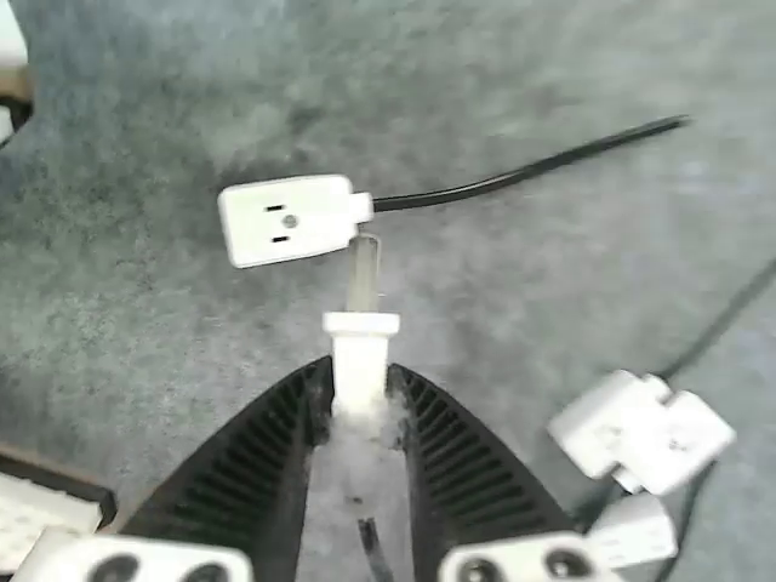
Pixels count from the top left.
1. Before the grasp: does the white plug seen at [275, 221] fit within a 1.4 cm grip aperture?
no
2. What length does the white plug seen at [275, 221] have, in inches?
2.2
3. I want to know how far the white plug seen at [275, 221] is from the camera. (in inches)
8.1
